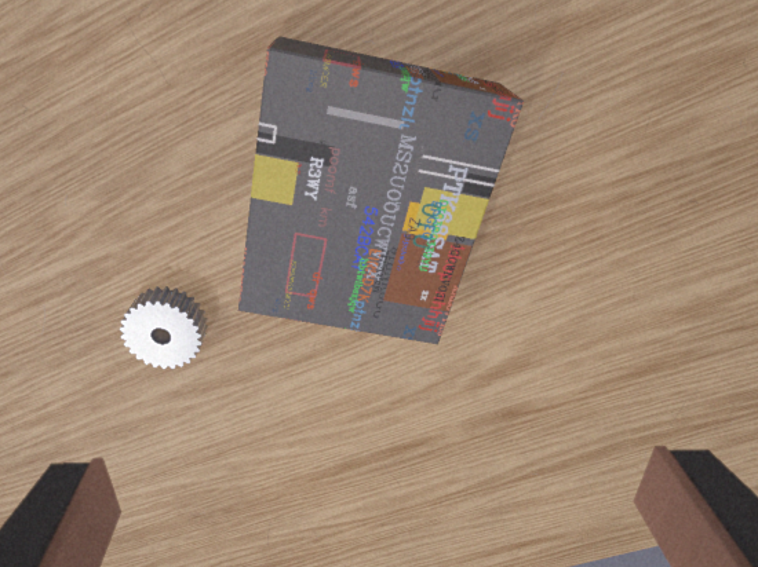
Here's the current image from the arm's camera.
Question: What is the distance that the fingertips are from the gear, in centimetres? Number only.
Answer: 19

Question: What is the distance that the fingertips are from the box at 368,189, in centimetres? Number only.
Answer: 13

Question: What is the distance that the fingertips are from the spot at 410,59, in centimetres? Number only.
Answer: 18

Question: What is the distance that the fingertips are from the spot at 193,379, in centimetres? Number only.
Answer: 23

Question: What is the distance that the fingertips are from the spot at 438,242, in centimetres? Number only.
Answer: 14

